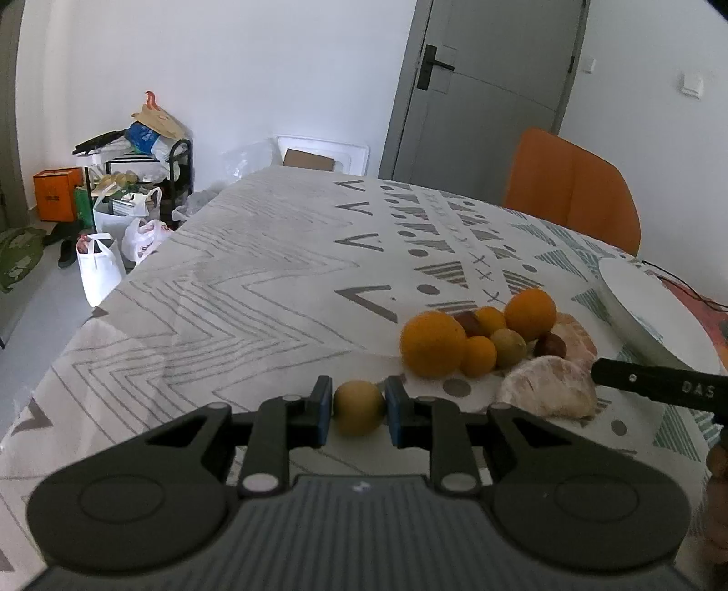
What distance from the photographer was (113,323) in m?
0.174

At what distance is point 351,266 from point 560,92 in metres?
1.838

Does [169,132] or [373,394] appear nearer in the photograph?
[373,394]

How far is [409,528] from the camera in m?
0.047

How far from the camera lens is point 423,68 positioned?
1298mm

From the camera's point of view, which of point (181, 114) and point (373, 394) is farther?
point (181, 114)

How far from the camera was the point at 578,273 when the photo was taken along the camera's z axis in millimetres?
363

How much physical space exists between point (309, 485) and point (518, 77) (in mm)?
1876

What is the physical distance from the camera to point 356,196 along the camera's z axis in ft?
1.342

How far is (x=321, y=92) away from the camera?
138.5 cm

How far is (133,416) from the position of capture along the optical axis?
134mm

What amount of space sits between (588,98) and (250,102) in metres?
1.679

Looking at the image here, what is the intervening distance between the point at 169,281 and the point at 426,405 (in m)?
0.203

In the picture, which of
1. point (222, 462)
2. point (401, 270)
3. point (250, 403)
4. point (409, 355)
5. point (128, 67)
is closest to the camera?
point (222, 462)

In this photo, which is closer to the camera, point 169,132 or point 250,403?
point 250,403

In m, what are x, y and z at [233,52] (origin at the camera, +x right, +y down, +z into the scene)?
(-0.624, -1.229, 1.220)

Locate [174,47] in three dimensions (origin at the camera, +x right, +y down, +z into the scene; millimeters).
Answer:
(-962, -1317, 1151)

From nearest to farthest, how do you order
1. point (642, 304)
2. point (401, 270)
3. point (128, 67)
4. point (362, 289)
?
point (362, 289), point (401, 270), point (642, 304), point (128, 67)

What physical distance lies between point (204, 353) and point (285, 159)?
1586 millimetres

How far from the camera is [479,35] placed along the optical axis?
3.831ft

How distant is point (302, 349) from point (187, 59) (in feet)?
6.003

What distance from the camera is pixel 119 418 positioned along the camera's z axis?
5.12 inches

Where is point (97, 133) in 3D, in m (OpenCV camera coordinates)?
(-1.586, -1.025, 1.361)
